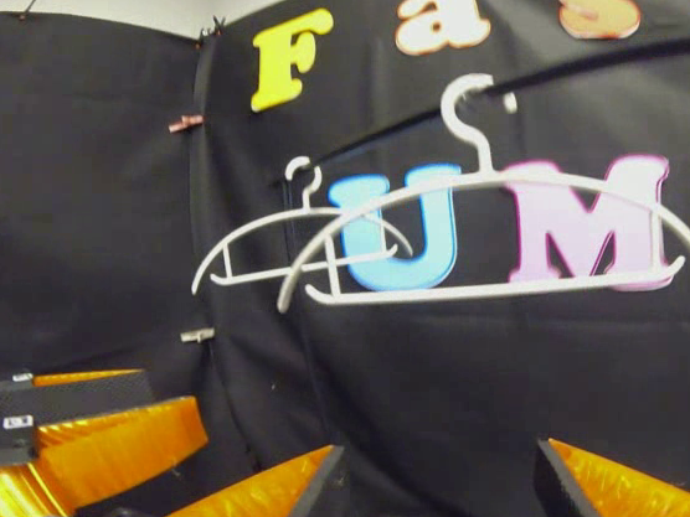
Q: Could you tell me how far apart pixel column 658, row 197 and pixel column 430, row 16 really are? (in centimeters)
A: approx 70.6 centimeters
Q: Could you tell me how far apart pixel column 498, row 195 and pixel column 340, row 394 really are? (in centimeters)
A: approx 70.9 centimeters
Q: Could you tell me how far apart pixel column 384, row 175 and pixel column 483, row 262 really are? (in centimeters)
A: approx 31.3 centimeters
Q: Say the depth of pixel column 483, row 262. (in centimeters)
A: Pixel column 483, row 262 sits about 78.3 centimeters away.
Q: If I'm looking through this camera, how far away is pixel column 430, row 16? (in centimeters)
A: The depth is 78.3 centimeters.
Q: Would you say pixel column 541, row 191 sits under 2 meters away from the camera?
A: Yes
